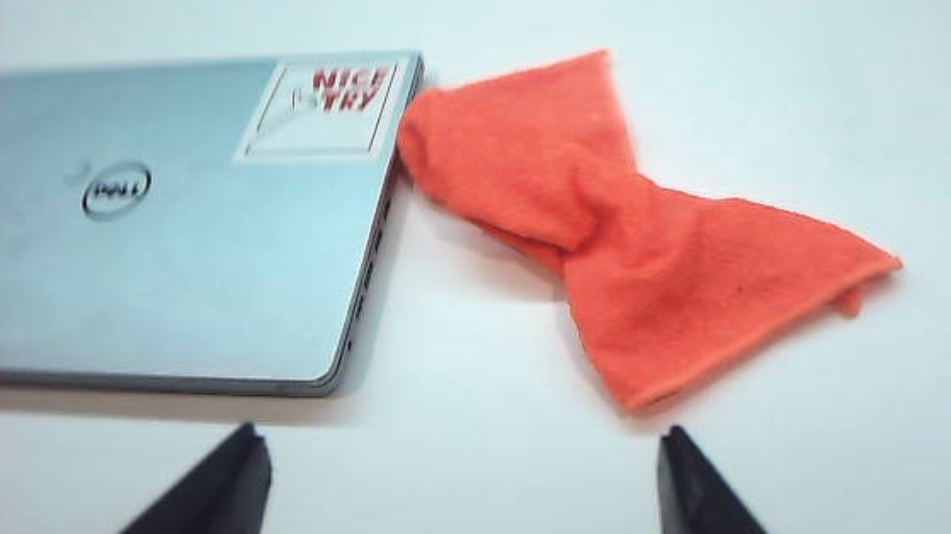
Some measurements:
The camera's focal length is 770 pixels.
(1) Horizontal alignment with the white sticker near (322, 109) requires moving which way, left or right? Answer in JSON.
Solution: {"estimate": "left"}
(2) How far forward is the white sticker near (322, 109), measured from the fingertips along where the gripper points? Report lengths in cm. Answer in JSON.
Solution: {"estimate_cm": 35.3}
